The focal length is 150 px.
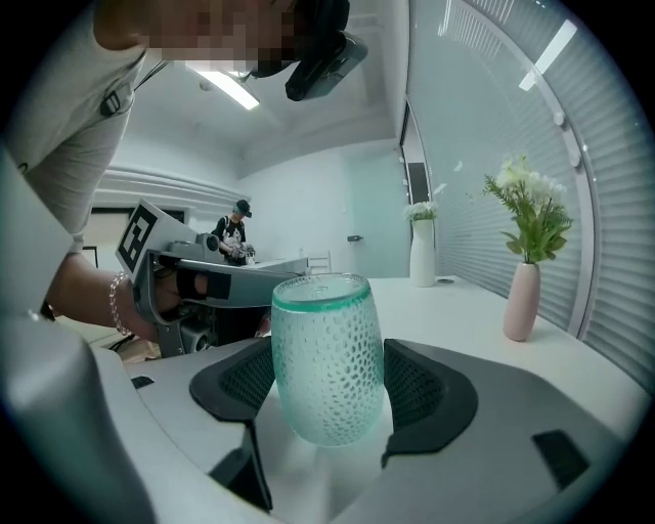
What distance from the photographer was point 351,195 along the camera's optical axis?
2.210 metres

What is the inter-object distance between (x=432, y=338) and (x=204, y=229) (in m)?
3.286

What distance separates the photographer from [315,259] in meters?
2.525

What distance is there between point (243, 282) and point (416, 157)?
290.8cm

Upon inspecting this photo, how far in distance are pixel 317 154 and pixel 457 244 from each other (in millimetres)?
2493

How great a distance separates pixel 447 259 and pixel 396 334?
36.03 inches

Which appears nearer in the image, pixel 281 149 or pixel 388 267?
pixel 388 267

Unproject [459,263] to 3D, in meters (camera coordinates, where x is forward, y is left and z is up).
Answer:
(0.723, -0.738, -0.007)

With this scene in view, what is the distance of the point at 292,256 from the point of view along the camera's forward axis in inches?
104.01

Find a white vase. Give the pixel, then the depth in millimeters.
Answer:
(422, 259), 501 millimeters

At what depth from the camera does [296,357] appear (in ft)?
0.221

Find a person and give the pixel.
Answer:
(236,230)

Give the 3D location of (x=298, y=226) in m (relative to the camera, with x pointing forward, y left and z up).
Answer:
(2.538, 0.506, 0.600)

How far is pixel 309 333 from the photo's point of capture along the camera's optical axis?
6.6 cm

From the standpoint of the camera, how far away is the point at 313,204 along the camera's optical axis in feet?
7.907

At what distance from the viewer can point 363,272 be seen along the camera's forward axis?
2.317 meters

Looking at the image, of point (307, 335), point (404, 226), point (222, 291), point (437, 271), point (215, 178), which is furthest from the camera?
point (215, 178)

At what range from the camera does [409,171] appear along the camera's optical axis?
2040 mm

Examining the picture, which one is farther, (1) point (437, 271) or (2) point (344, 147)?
(2) point (344, 147)
